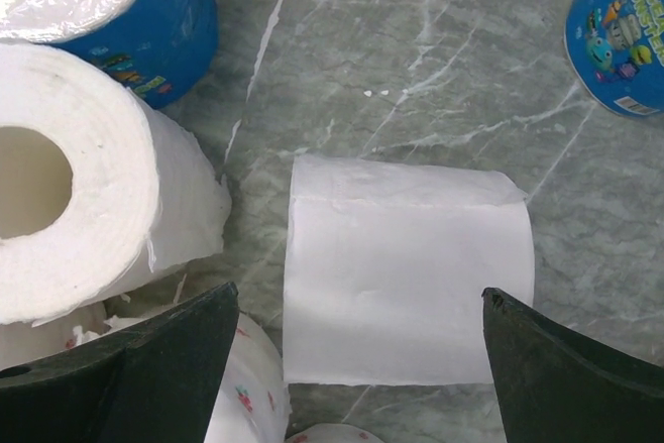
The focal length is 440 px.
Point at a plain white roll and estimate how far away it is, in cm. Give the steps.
Location: (54, 143)
Opposite edges: (84, 63), (84, 305)
Apparent size = 305 - 63 = 242 px
Physical size ≈ 9.0 cm
Depth = focal length × physical size / apparent size = 440 × 9.0 / 242 = 16.4 cm
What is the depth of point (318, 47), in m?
0.271
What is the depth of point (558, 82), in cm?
29.4
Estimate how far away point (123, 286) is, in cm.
17.6
